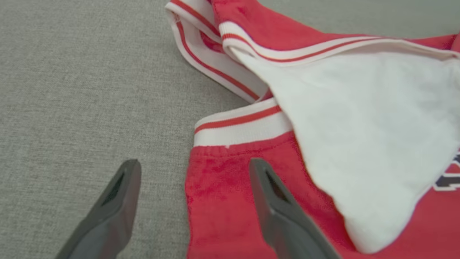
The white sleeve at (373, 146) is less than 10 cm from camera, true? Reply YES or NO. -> NO
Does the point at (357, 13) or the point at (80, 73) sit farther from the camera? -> point at (357, 13)
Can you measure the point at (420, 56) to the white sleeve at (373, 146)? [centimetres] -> 7.7
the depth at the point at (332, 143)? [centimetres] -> 14.0
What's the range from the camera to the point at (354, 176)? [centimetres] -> 13.5
